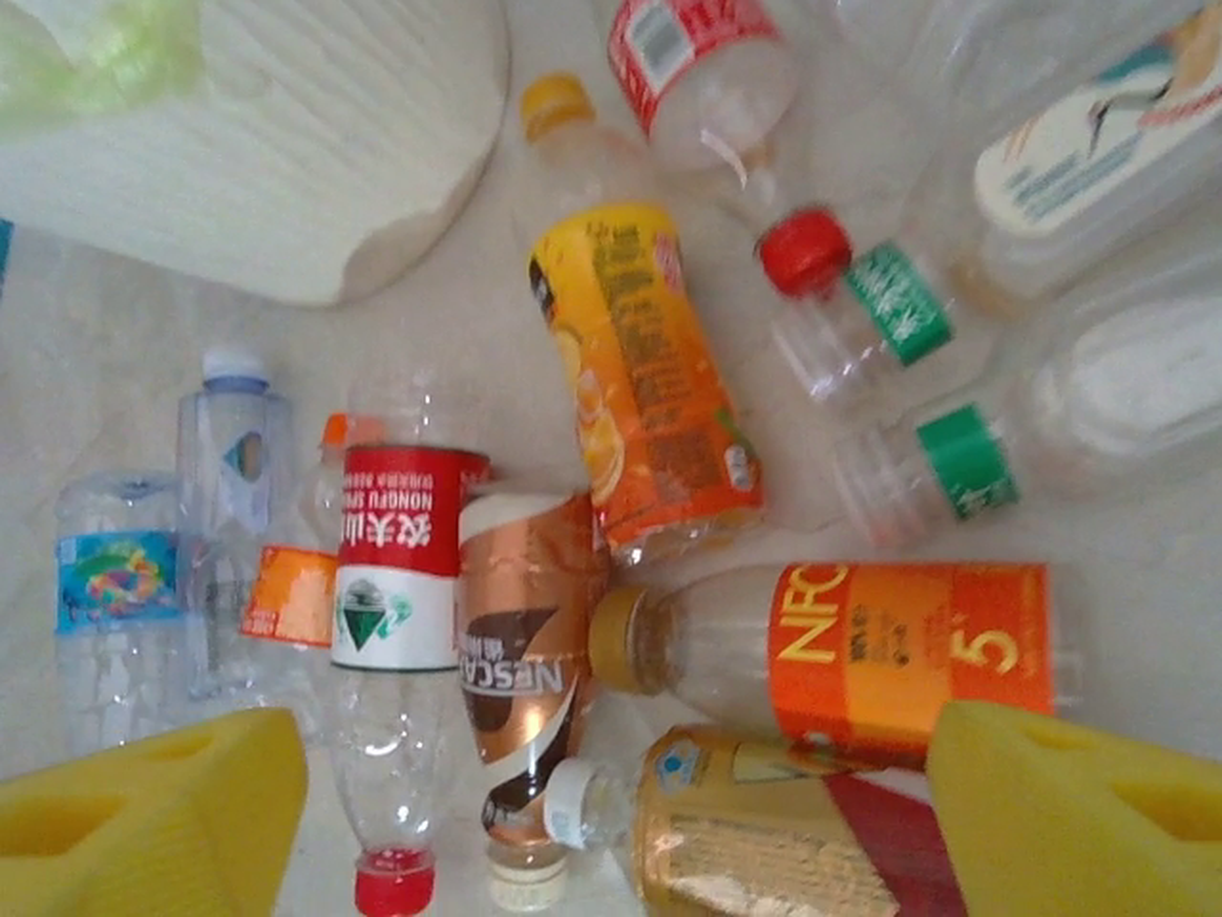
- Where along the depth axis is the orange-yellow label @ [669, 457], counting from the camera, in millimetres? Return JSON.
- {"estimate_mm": 249}
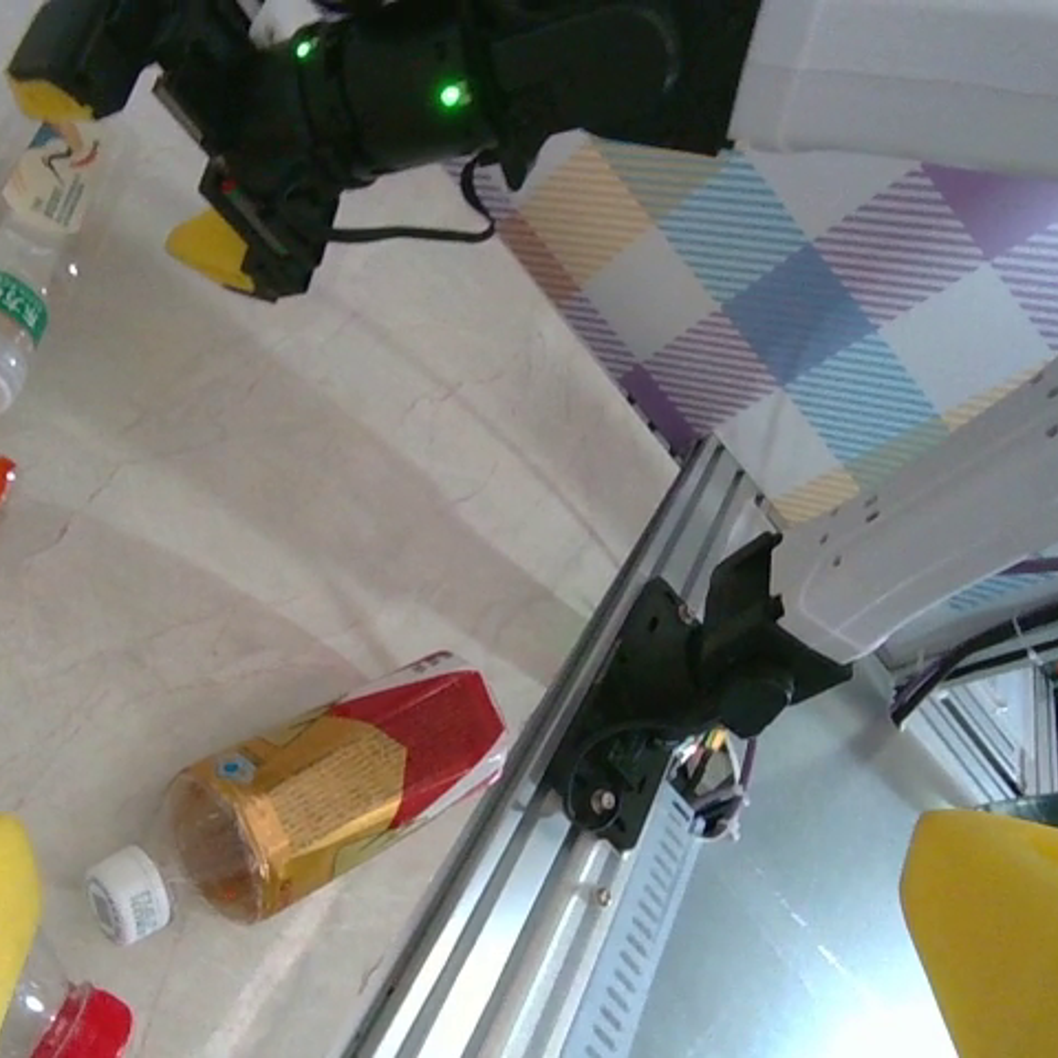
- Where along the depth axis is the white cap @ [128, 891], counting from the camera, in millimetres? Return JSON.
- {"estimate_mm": 291}
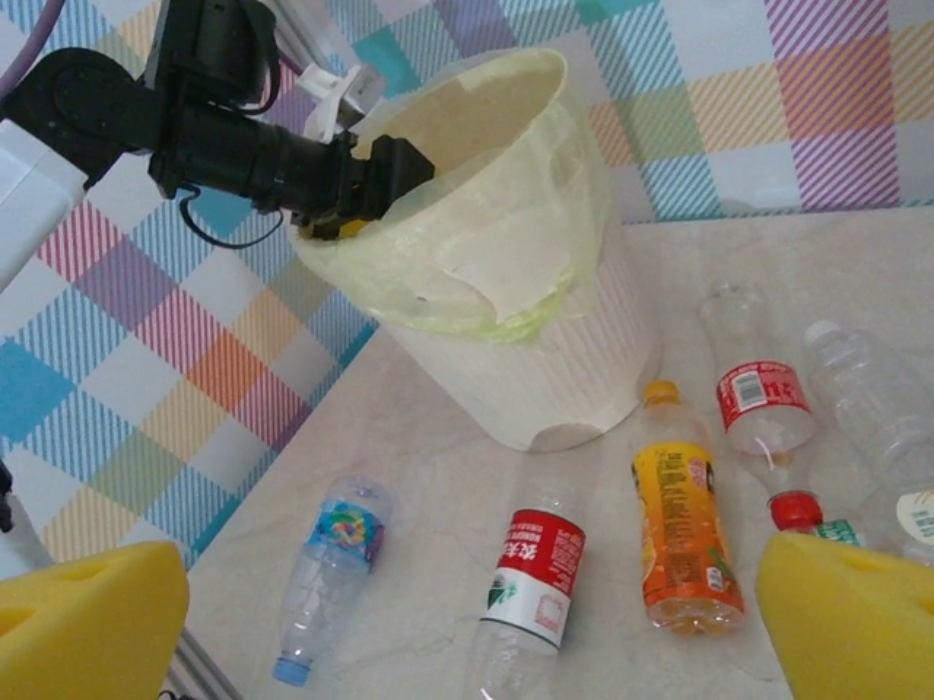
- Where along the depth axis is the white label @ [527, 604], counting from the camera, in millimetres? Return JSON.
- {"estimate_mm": 416}
